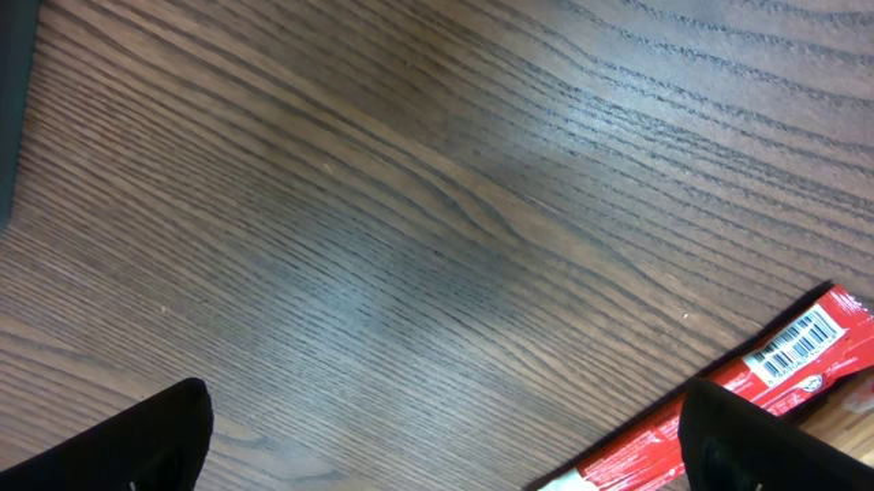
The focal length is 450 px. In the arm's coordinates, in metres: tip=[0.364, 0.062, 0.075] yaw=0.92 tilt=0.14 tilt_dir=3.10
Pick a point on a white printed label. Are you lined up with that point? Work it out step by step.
White printed label: at (806, 338)
Going straight down, the gripper lands at: (453, 262)
Offset right in the image ≈ 0.133 m
Offset up in the image ≈ -0.023 m
Image right, in the arm's axes = (cos(yaw), sin(yaw)) = (cos(0.92), sin(0.92)) = (0.606, 0.796)
Image up, in the arm's axes = (-sin(yaw), cos(yaw)) = (-0.796, 0.606)
Move = offset right × image right + offset up × image up = 0.133 × (0.606, 0.796) + (-0.023) × (-0.796, 0.606) = (0.099, 0.092) m
Goal = tip + move = (0.364, 0.062) + (0.099, 0.092) = (0.463, 0.154) m
Distance to move = √(0.099² + 0.092²) = 0.135 m
Lined up (within 0.02 m)? 0.135 ≥ 0.02, so no
